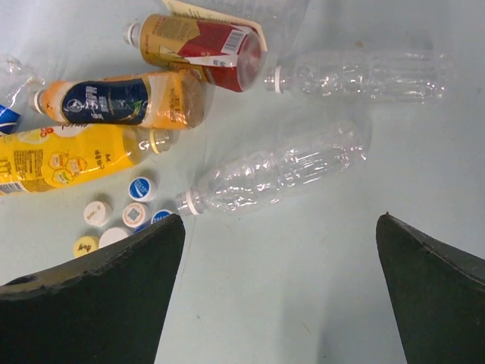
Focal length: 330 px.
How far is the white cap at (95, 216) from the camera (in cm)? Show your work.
Physical size ≈ 3.0 cm
Edge pixels: (91, 225), (103, 202)
Size in pixels = √((103 − 91)² + (225 − 202)²) = 26 px
Depth = focal length × physical size ÷ size in pixels = 330 × 3.0 ÷ 26 = 38.1 cm
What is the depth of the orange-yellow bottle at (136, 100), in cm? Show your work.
Physical size ≈ 21.2 cm
Edge pixels: (31, 100), (204, 100)
Size in pixels = 204 − 31 = 173 px
Depth = focal length × physical size ÷ size in pixels = 330 × 21.2 ÷ 173 = 40.4 cm
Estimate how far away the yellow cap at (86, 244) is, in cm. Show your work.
Physical size ≈ 3.1 cm
Edge pixels: (73, 250), (98, 239)
Size in pixels = √((98 − 73)² + (250 − 239)²) = 27 px
Depth = focal length × physical size ÷ size in pixels = 330 × 3.1 ÷ 27 = 37.9 cm
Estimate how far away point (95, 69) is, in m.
0.456
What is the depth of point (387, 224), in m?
0.132
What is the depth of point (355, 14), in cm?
43.9
